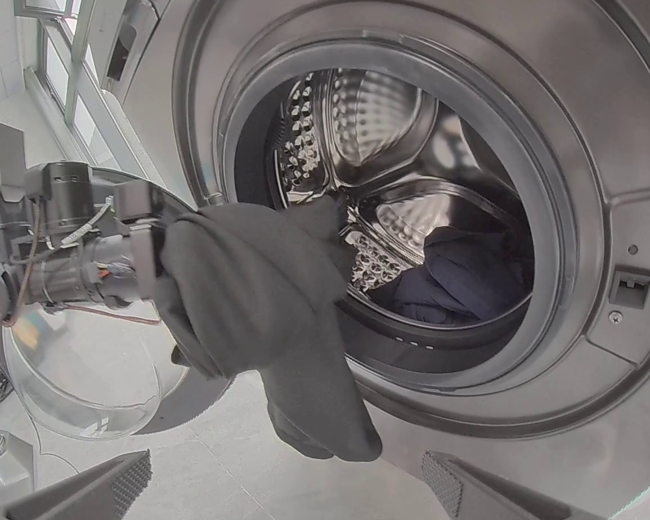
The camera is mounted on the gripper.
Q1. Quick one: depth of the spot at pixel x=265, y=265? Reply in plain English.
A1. The spot at pixel x=265, y=265 appears at a camera distance of 167 millimetres.

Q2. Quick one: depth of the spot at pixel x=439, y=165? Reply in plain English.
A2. The spot at pixel x=439, y=165 appears at a camera distance of 436 millimetres.

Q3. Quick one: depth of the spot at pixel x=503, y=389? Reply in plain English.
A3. The spot at pixel x=503, y=389 appears at a camera distance of 214 millimetres.

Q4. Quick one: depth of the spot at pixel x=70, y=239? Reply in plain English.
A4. The spot at pixel x=70, y=239 appears at a camera distance of 175 millimetres.

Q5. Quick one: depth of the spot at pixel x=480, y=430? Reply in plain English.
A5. The spot at pixel x=480, y=430 appears at a camera distance of 258 millimetres.

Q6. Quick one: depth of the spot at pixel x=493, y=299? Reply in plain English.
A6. The spot at pixel x=493, y=299 appears at a camera distance of 326 millimetres.

